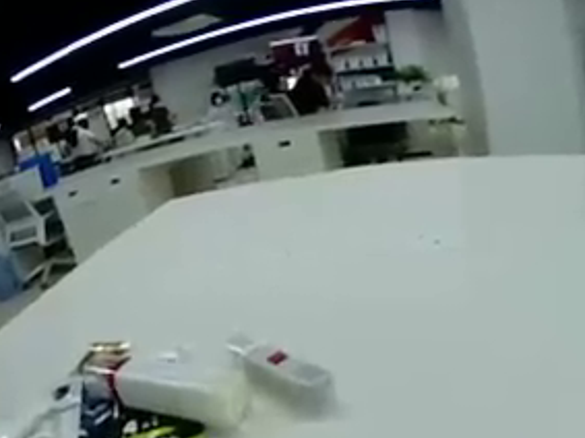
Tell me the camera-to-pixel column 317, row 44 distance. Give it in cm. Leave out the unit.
476
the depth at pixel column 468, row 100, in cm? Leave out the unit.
267
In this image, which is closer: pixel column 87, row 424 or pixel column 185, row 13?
pixel column 87, row 424
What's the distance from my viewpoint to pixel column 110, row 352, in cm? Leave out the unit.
46
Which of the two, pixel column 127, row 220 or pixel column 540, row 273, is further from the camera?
pixel column 127, row 220
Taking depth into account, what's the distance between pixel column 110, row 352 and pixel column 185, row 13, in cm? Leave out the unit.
581
